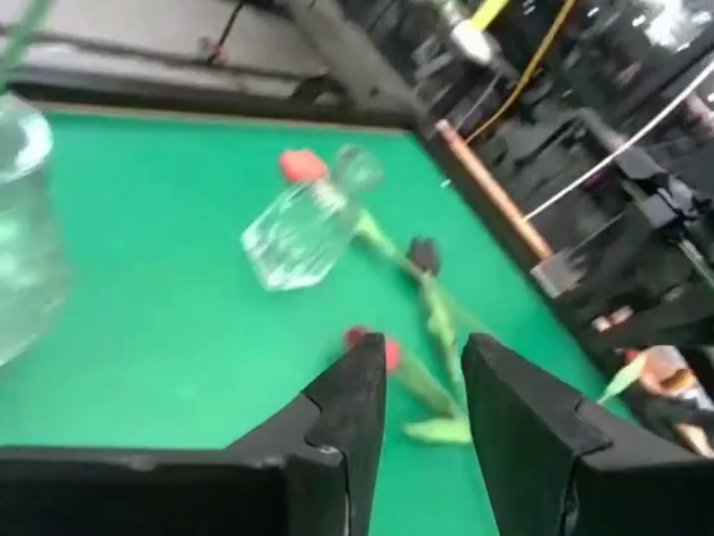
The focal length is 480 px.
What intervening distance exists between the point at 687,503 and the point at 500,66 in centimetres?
228.2

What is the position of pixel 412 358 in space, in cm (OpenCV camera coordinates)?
(4.8, 7.8, 41.4)

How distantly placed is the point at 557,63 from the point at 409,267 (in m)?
3.278

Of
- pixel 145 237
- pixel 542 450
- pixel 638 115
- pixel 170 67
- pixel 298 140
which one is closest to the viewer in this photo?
pixel 542 450

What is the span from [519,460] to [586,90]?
11.767 ft

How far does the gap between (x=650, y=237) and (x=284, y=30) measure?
2952 millimetres

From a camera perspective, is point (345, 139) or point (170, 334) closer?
point (170, 334)

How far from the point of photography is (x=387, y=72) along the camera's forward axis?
3.464 meters

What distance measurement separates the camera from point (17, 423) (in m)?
0.213

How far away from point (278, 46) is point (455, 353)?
2.630 meters

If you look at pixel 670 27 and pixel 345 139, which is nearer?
pixel 345 139

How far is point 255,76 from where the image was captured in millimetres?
2293

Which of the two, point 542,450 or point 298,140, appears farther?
point 298,140

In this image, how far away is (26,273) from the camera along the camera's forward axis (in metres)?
0.166

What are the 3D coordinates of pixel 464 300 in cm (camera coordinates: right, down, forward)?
(12.1, 3.6, 53.7)

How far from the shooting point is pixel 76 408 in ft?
0.760

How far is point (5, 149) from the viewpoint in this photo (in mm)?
150

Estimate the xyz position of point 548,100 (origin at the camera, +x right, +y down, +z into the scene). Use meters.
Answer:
(1.306, -1.144, 3.258)

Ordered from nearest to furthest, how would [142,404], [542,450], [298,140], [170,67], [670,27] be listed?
[542,450] < [142,404] < [298,140] < [170,67] < [670,27]

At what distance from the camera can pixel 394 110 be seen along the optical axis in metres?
0.698

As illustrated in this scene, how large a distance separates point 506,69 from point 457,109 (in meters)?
0.268

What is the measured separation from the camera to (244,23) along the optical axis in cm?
257.7

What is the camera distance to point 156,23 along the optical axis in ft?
6.686
